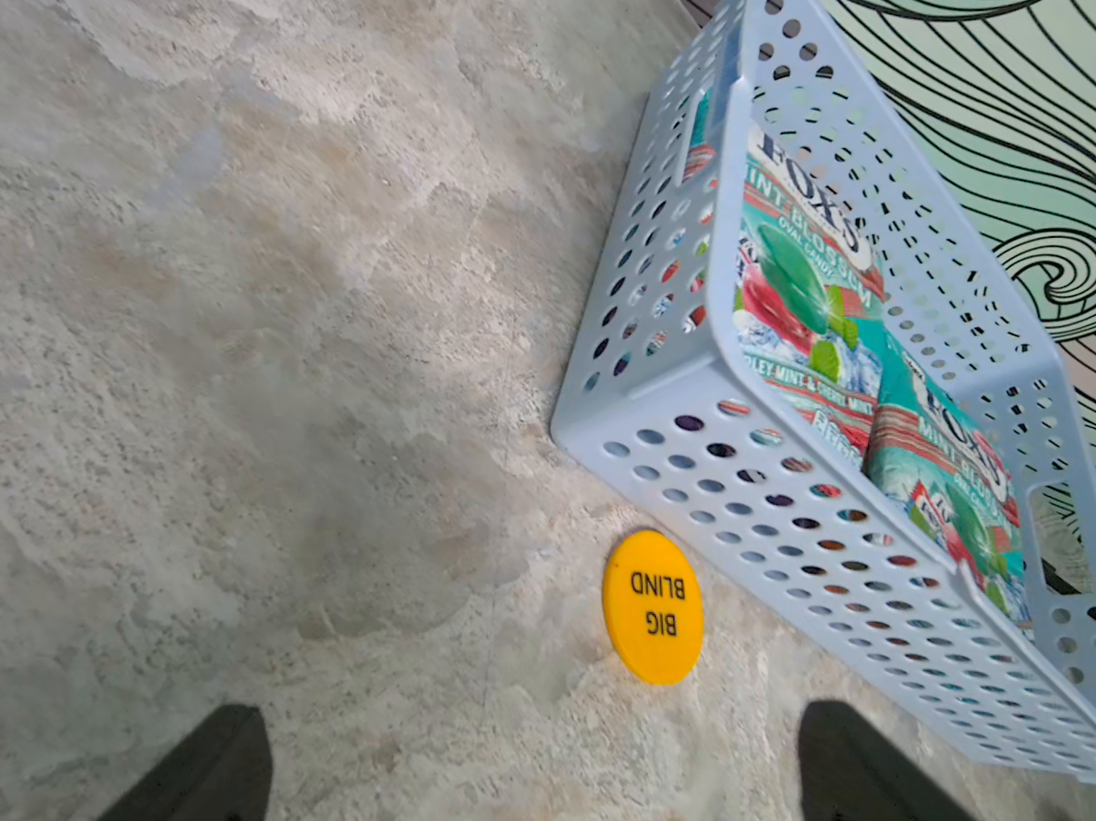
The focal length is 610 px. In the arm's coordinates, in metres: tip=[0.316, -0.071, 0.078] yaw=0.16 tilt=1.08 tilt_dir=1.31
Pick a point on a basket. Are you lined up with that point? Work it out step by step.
Basket: pixel (672, 423)
Spot straight below the gripper: (345, 726)
Gap right in the image ~ 0.070 m
Gap up in the image ~ 0.074 m
Image right, in the arm's axes = (cos(yaw), sin(yaw)) = (cos(0.16), sin(0.16)) = (0.987, 0.159)
Image up, in the arm's axes = (-sin(yaw), cos(yaw)) = (-0.159, 0.987)
Move = gap right * image right + gap up * image up = 0.070 * (0.987, 0.159) + 0.074 * (-0.159, 0.987) = (0.057, 0.084) m
Target = tip + move = (0.316, -0.071) + (0.057, 0.084) = (0.373, 0.013) m
Length of the move = sqrt(0.057**2 + 0.084**2) = 0.102 m
Lined up (within 0.02 m)? 0.102 >= 0.02, so no
